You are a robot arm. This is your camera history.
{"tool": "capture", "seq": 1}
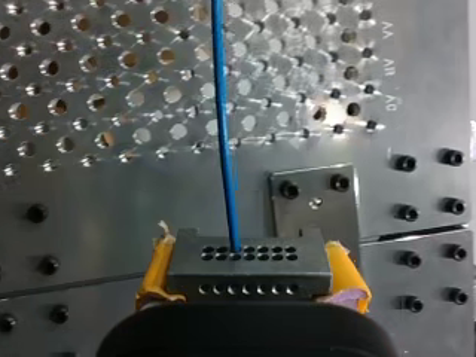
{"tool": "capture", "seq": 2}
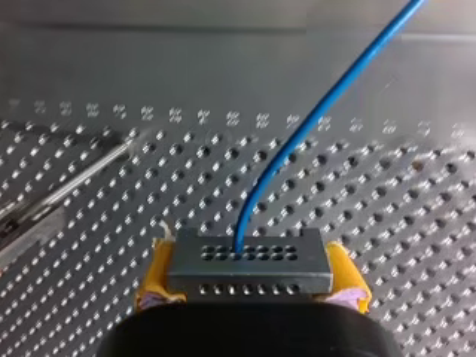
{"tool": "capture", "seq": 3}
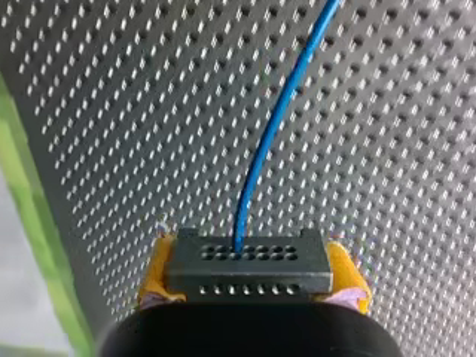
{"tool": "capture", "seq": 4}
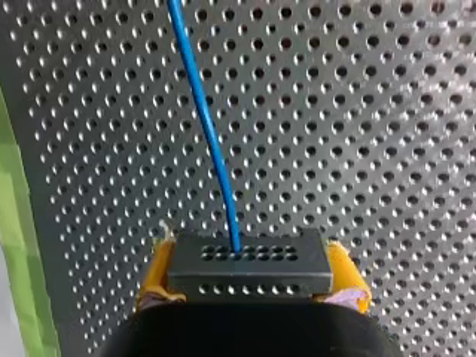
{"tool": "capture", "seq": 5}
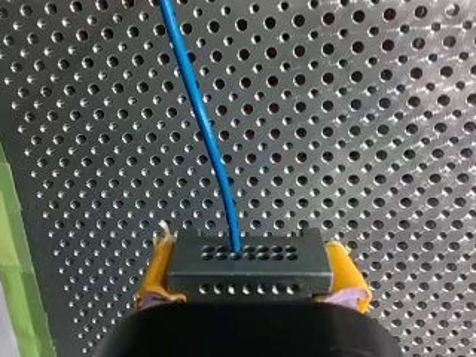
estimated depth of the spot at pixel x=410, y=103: 33 cm
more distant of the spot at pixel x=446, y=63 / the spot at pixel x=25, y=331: The spot at pixel x=25, y=331
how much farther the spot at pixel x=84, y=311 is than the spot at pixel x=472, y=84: 14 cm
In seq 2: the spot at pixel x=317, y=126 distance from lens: 29 cm
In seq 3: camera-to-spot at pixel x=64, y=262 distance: 54 cm
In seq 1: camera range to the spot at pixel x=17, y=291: 25 cm
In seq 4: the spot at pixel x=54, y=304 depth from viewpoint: 46 cm
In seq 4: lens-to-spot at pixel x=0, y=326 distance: 49 cm
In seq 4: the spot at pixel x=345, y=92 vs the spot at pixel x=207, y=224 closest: The spot at pixel x=345, y=92
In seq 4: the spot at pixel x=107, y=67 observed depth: 35 cm
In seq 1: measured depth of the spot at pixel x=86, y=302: 26 cm
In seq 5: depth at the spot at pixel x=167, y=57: 34 cm
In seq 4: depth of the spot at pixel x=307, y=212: 37 cm
